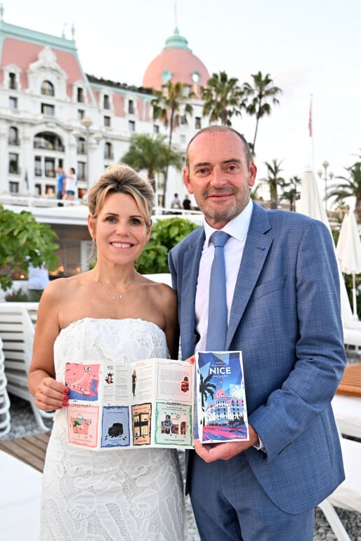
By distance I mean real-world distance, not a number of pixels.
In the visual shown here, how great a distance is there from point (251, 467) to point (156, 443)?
1.20 feet

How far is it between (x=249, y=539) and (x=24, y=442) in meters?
3.48

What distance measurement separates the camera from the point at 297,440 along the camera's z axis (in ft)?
6.60

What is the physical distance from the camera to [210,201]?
2170mm

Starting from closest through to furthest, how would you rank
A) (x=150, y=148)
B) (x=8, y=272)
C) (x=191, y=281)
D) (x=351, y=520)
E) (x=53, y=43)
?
1. (x=191, y=281)
2. (x=351, y=520)
3. (x=8, y=272)
4. (x=150, y=148)
5. (x=53, y=43)

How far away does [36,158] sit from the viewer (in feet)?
172

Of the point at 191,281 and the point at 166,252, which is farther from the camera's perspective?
the point at 166,252

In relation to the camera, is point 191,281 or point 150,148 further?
point 150,148

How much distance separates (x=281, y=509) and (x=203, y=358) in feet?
2.11

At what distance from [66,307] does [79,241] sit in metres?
31.9

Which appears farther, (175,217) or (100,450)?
(175,217)

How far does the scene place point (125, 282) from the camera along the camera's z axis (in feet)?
8.28

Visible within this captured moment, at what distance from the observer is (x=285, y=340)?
79.1 inches

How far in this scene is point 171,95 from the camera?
4704cm

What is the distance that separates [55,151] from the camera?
5348cm

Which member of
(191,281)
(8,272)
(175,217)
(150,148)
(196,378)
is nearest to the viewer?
(196,378)

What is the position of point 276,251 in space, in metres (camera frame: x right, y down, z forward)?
(0.37, -0.07, 2.08)

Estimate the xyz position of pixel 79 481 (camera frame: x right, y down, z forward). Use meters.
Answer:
(-0.41, 0.86, 2.20)

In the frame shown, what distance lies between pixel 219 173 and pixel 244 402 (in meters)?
0.89

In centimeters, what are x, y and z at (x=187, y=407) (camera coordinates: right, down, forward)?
(2, 50, 195)

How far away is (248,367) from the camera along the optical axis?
2011 mm

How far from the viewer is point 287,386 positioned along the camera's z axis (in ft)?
6.34

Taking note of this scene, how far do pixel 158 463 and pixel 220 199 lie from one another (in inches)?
43.9
